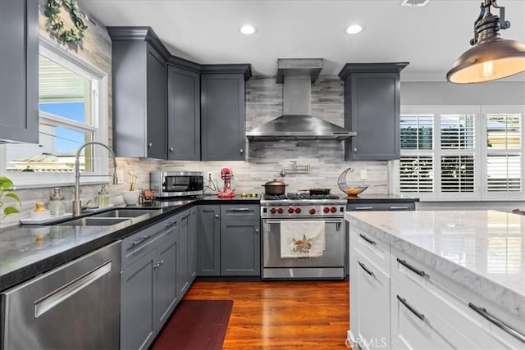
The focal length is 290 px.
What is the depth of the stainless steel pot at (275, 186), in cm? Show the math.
Edge pixels: (262, 185), (287, 185)
Actual size ≈ 29.9 cm
Apparent size = 287 - 262 = 25 px
Distance = focal length * actual size / apparent size = 290 * 29.9 / 25 = 346.8 cm
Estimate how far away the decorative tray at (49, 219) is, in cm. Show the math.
Edge pixels: (19, 223), (72, 217)
Actual size ≈ 29.7 cm
Apparent size = sqrt((72 - 19)^2 + (223 - 217)^2) = 53 px
Distance = focal length * actual size / apparent size = 290 * 29.7 / 53 = 162.5 cm
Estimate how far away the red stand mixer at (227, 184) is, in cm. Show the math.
Edge pixels: (226, 167), (226, 198)
Actual size ≈ 38.9 cm
Apparent size = 198 - 167 = 31 px
Distance = focal length * actual size / apparent size = 290 * 38.9 / 31 = 363.9 cm
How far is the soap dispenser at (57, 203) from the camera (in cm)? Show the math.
Edge pixels: (55, 187), (57, 216)
Actual size ≈ 18.2 cm
Apparent size = sqrt((57 - 55)^2 + (216 - 187)^2) = 29 px
Distance = focal length * actual size / apparent size = 290 * 18.2 / 29 = 182.0 cm
